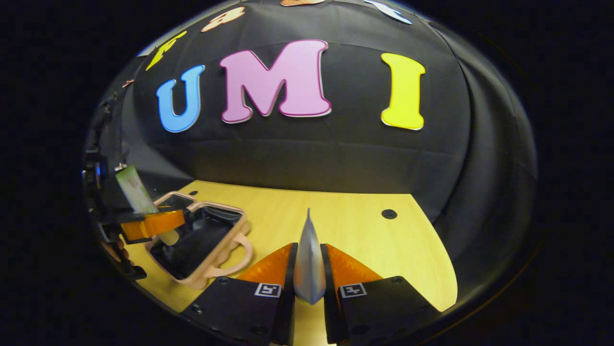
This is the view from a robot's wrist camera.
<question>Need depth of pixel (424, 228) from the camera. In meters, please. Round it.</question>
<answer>0.34 meters</answer>
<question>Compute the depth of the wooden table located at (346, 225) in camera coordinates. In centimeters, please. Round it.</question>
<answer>42 centimeters</answer>
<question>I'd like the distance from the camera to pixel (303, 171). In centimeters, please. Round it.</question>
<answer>54 centimeters</answer>
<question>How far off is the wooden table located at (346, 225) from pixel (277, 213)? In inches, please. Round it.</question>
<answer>9 inches</answer>
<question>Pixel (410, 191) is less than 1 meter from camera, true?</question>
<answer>Yes</answer>
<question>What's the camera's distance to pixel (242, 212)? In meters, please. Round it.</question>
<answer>0.39 meters</answer>
